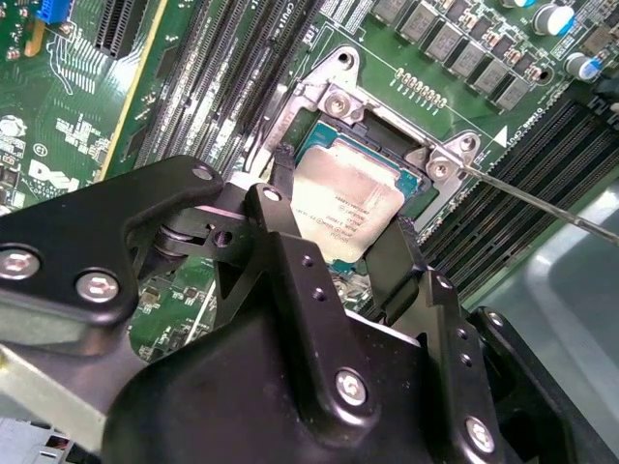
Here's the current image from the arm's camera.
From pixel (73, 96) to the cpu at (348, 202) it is 11 cm.
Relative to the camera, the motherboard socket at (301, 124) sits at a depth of 14 cm.
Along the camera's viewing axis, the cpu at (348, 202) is 15 cm out.
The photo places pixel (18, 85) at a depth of 13 cm.
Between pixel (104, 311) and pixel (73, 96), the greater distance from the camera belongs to pixel (73, 96).
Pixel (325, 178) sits 14 cm from the camera.
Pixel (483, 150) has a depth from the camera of 15 cm.
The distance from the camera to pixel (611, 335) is 13 cm.
